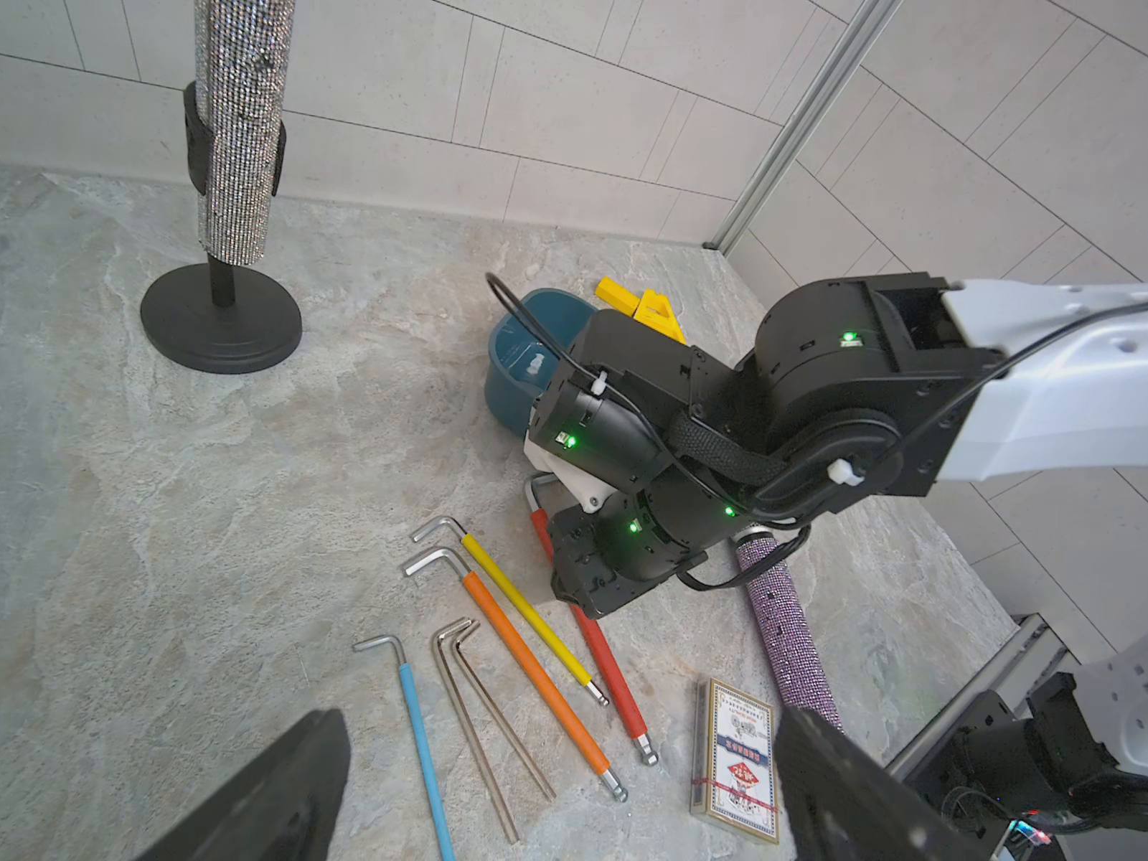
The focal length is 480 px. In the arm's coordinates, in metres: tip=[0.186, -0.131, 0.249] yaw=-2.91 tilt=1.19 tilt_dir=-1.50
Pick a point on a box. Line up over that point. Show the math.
Box: at (735, 722)
Where the gripper would land: (405, 816)
Offset right in the image ≈ 0.228 m
Offset up in the image ≈ 0.059 m
Image right, in the arm's axes = (cos(yaw), sin(yaw)) = (cos(-2.91), sin(-2.91)) = (-0.973, -0.230)
Image up, in the arm's axes = (-sin(yaw), cos(yaw)) = (0.230, -0.973)
Move = offset right · image right + offset up · image up = 0.228 · (-0.973, -0.230) + 0.059 · (0.230, -0.973) = (-0.208, -0.110) m
New position = tip + move = (0.186, -0.131) + (-0.208, -0.110) = (-0.022, -0.241) m
Length of the move = √((-0.208)² + (-0.110)²) = 0.235 m
Lined up already (within 0.02 m)? 0.235 ≥ 0.02, so no
